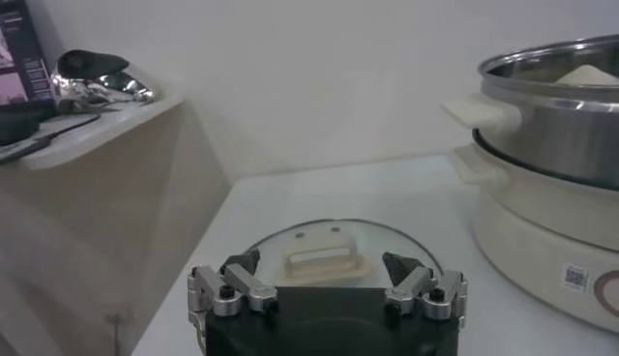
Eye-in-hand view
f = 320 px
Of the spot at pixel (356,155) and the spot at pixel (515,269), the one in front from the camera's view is the spot at pixel (515,269).
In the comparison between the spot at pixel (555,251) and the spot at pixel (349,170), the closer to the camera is the spot at pixel (555,251).
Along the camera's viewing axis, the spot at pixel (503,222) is 34.0 centimetres out.
